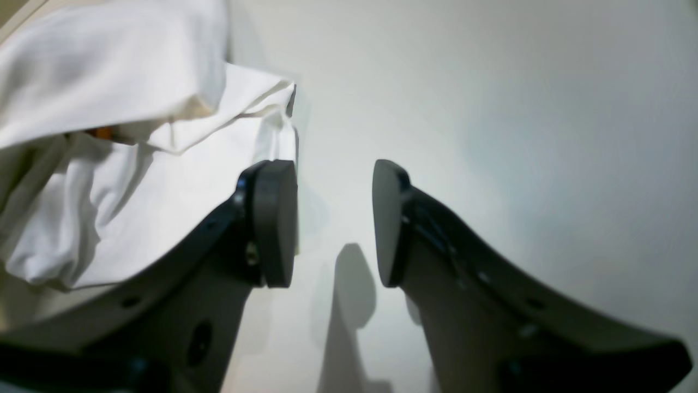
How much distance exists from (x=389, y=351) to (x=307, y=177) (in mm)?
117

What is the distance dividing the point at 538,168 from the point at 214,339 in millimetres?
178

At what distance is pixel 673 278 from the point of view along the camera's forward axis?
140mm

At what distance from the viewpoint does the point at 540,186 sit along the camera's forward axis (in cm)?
16.6

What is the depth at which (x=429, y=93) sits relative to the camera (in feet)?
0.66

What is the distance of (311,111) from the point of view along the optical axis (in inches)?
8.56

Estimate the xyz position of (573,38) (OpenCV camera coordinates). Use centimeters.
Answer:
(14.1, -10.0, 18.6)

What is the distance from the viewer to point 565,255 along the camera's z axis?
15.4 cm

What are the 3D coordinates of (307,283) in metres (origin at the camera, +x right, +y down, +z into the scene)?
(-0.025, 0.053, 0.182)

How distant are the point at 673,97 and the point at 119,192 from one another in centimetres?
36.7

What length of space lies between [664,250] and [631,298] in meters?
0.03

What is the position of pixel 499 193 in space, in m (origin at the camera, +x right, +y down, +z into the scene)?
(0.086, -0.002, 0.170)

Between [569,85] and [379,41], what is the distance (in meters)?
0.13

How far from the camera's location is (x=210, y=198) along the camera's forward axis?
217mm

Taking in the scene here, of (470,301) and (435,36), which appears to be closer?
(470,301)

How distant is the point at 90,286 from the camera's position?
0.22 meters

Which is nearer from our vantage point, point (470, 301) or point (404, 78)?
point (470, 301)

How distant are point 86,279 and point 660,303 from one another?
1.148ft

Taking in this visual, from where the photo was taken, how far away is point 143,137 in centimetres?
24.0

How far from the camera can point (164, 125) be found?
0.774ft

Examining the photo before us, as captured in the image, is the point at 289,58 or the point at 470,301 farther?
the point at 289,58
